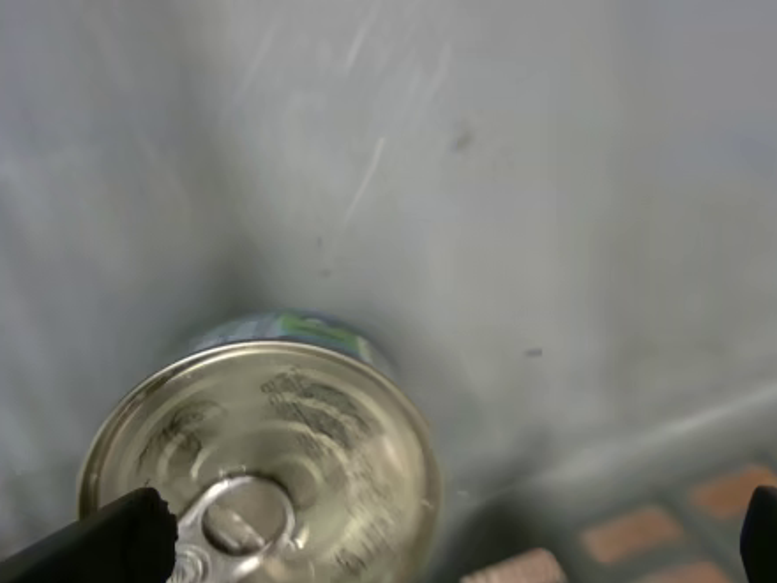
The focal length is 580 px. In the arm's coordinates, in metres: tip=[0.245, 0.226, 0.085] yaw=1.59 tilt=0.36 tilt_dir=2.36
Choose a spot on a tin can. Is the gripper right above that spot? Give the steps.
Tin can: at (271, 431)
Going straight down, the gripper lands at: (390, 385)
Gap right in the image ≈ -0.030 m
Gap up in the image ≈ 0.002 m
Image right, in the arm's axes = (cos(yaw), sin(yaw)) = (cos(1.59), sin(1.59)) = (-0.019, 1.000)
Image up, in the arm's axes = (-sin(yaw), cos(yaw)) = (-1.000, -0.019)
Move = gap right × image right + gap up × image up = -0.030 × (-0.019, 1.000) + 0.002 × (-1.000, -0.019) = (-0.001, -0.030) m
New position = tip + move = (0.245, 0.226) + (-0.001, -0.030) = (0.244, 0.196) m
Length of the move = √((-0.001)² + (-0.030)²) = 0.030 m
Lined up (within 0.02 m)? 0.030 ≥ 0.02, so no
